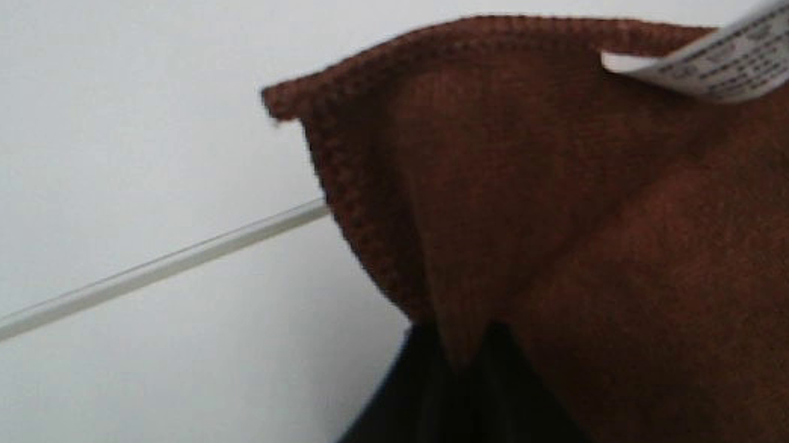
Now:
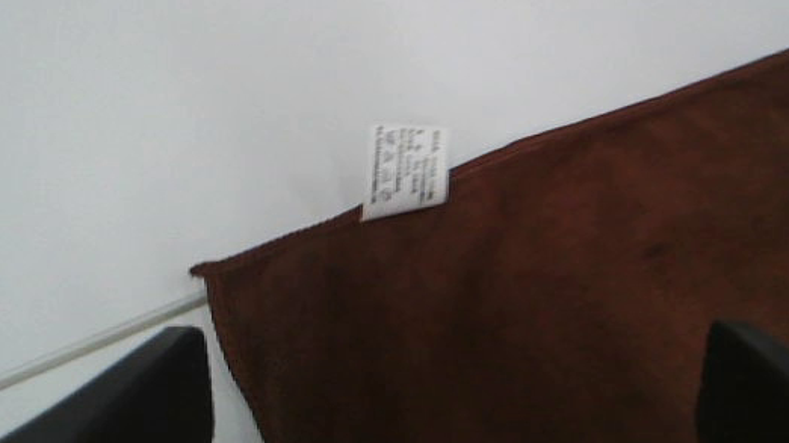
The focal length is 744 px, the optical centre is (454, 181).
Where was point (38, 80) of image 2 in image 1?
[59, 11]
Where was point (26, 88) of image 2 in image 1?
[44, 19]
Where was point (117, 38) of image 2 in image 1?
out of view
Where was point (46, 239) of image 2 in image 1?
[53, 185]
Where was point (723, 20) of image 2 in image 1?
out of view
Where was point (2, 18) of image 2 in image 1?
out of view
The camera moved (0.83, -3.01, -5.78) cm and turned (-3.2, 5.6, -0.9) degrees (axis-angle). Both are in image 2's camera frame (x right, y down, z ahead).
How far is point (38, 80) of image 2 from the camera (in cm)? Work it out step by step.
Same point in image 1: (59, 11)
Lens distortion: small
Without the rotation = (59, 11) rotated by (3.2, -5.6, 0.9) degrees = (-43, -52)
Parallax in y = -52 - 80 = -132 px
Pixels from centre = -52 - 181 = -233 px
Depth = (focal length * move down - pixels from centre * move ahead) / parallax = (744 * (-3.01) - (-233) * (-5.78)) / (-132) = (-2239.44 - 1346.74) / (-132) = -3586.18 / (-132) = 27.2 cm
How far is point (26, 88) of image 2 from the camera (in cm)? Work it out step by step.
Same point in image 1: (44, 19)
Lens distortion: small
Without the rotation = (44, 19) rotated by (3.2, -5.6, 0.9) degrees = (-60, -44)
Parallax in y = -44 - 88 = -132 px
Pixels from centre = -44 - 181 = -225 px
Depth = (focal length * move down - pixels from centre * move ahead) / parallax = (744 * (-3.01) - (-225) * (-5.78)) / (-132) = (-2239.44 - 1300.5) / (-132) = -3539.94 / (-132) = 26.8 cm
